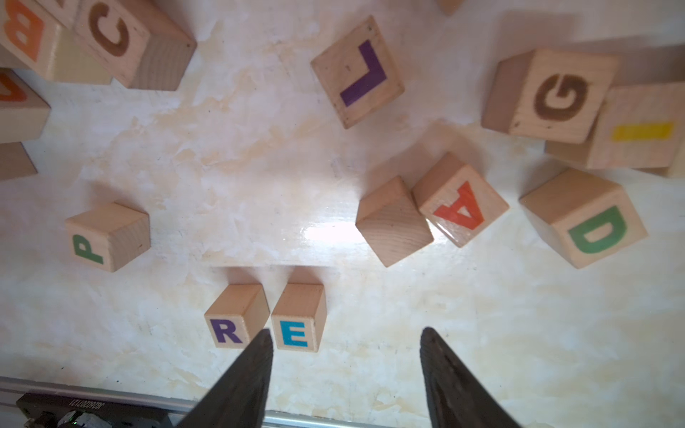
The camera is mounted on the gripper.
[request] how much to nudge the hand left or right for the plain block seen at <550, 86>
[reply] Roughly 0.078 meters right.
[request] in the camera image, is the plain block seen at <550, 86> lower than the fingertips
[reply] No.
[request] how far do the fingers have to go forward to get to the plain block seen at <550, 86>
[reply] About 0.039 meters, forward only.
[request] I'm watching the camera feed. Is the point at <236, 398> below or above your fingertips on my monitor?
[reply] The point at <236, 398> appears below the fingertips in the picture.
